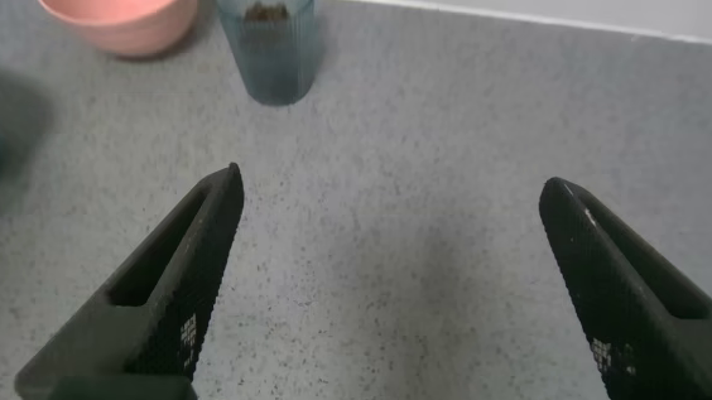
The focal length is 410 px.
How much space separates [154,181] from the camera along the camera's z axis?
0.368m

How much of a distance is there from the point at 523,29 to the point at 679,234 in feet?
0.922

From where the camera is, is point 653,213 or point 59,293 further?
point 653,213

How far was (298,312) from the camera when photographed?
0.319m

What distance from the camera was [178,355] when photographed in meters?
0.079

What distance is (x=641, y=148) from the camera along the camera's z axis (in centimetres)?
41.3

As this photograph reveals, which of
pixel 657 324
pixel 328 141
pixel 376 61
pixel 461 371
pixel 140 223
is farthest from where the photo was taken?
pixel 376 61

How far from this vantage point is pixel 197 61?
440 mm

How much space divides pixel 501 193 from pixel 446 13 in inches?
9.91

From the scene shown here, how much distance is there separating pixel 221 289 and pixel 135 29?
256mm

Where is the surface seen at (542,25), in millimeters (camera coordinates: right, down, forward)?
(226, -211, 496)

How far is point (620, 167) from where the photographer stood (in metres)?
0.400

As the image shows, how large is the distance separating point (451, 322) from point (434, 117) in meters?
0.205

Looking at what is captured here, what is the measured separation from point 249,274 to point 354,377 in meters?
0.115

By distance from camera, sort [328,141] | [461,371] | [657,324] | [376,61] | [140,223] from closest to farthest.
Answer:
[657,324], [461,371], [140,223], [328,141], [376,61]

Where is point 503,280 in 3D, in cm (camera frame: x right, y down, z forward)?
(12.2, 6.7, 33.9)

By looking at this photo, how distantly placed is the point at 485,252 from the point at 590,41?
1.053ft

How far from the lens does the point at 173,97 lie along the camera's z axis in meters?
0.415

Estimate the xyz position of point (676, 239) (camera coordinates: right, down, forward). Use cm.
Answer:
(28.8, 3.5, 36.5)

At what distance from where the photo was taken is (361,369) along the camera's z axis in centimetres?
30.1

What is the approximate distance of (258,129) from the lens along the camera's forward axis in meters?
0.401

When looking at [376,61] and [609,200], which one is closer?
[609,200]

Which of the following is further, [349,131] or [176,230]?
[349,131]
